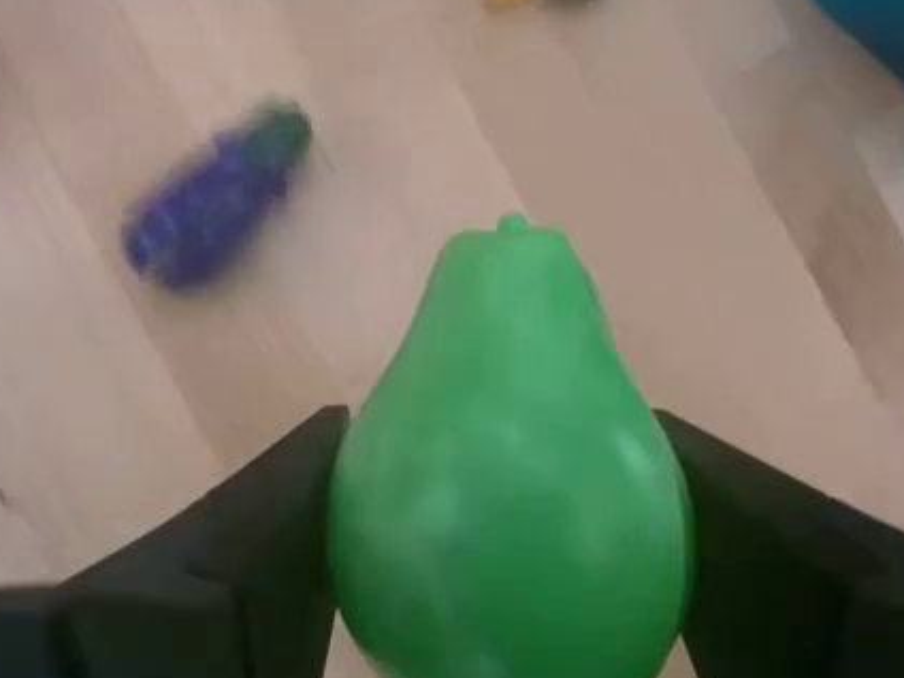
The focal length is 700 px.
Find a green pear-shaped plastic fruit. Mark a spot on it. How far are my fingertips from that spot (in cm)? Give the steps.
Where the fingertips would meet: at (509, 441), depth ~ 10.9 cm
Green pear-shaped plastic fruit: at (514, 521), depth ~ 7.5 cm
Ahead = object depth - fingertip depth = 7.5 - 10.9 = -3.4 cm
Right of the fingertips ~ -0.3 cm
Down from the fingertips ~ 0.3 cm
Distance = sqrt(ahead**2 + right**2 + down**2) = sqrt((-3.4)**2 + (-0.3)**2 + 0.3**2) = 3.4 cm
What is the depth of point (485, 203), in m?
0.274
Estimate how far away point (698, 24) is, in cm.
29.9
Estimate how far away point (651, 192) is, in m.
0.284
